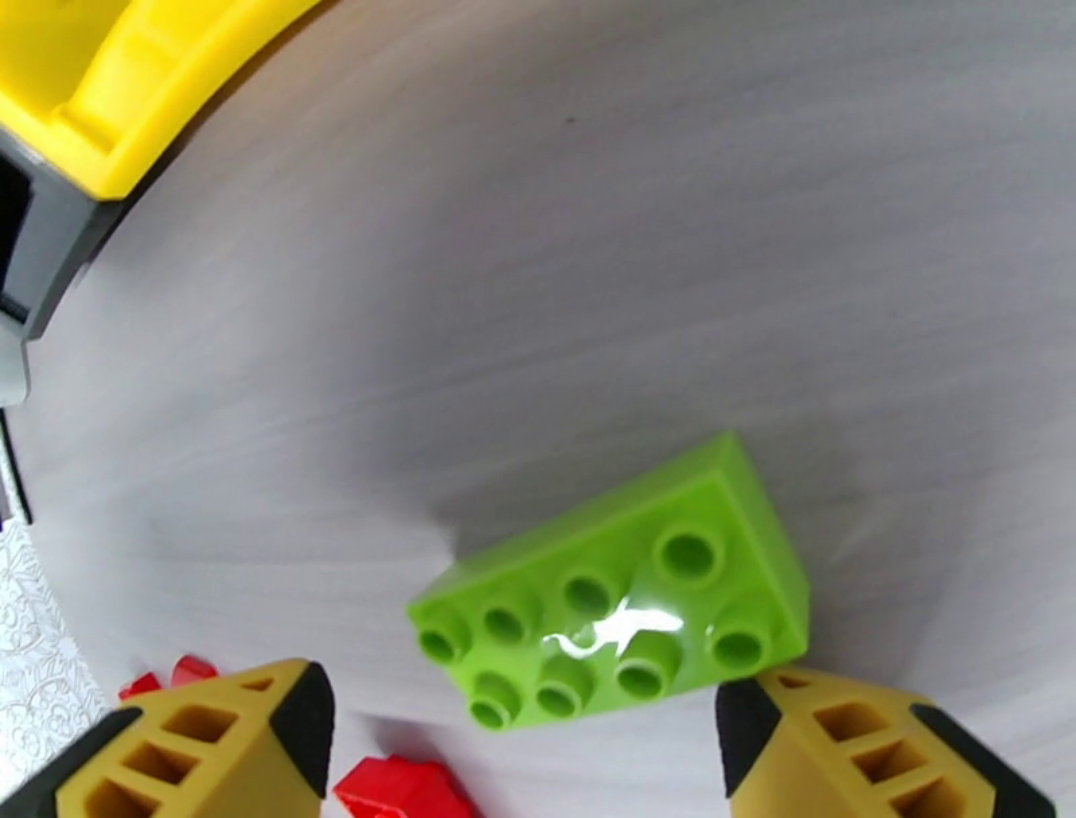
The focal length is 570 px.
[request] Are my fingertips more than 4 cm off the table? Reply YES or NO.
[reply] NO.
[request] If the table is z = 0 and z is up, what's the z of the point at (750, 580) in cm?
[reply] 1.9
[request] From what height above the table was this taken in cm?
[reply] 8.4
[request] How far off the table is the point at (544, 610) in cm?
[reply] 2.0
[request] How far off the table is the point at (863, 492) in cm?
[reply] 0.0
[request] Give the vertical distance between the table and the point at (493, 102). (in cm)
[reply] 0.0
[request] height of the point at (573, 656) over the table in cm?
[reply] 2.0
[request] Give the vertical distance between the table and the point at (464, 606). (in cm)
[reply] 1.9
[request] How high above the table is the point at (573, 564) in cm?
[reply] 2.0
